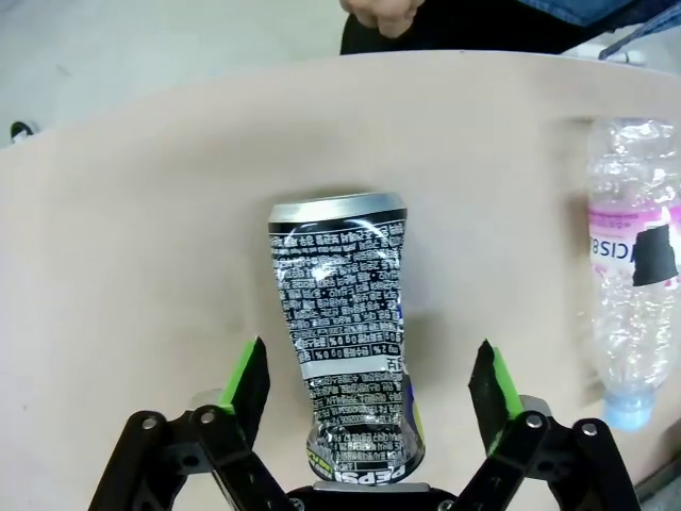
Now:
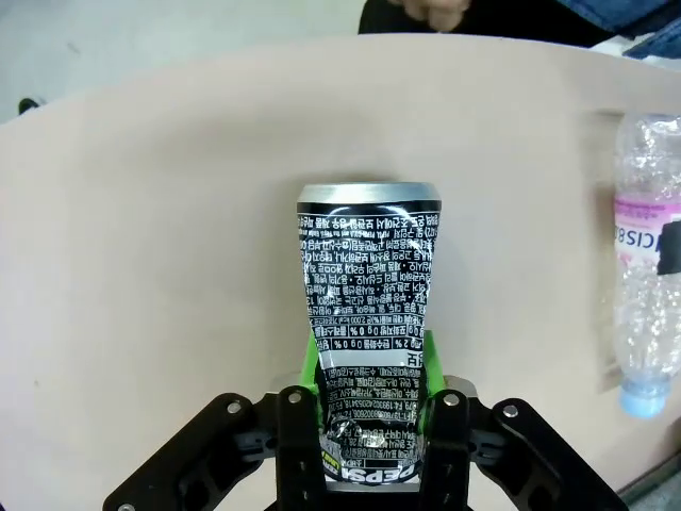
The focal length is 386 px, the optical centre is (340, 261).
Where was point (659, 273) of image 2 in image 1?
[635, 284]
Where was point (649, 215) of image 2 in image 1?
[622, 224]
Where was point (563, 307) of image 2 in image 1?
[537, 322]
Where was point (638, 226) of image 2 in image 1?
[612, 236]
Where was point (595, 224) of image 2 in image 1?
[568, 235]
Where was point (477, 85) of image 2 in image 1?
[436, 101]
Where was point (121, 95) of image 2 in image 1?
[90, 128]
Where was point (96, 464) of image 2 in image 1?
[82, 482]
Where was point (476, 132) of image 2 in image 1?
[436, 149]
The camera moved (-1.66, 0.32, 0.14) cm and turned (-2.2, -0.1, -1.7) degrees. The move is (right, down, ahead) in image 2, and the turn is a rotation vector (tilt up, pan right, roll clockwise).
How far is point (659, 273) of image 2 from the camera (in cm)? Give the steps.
Match in image 1: (635, 284)
Lens distortion: too large to triangulate
Estimated depth ≈ 13.8 cm
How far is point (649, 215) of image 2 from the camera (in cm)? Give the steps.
Match in image 1: (622, 224)
Lens distortion: too large to triangulate
Estimated depth ≈ 13.7 cm
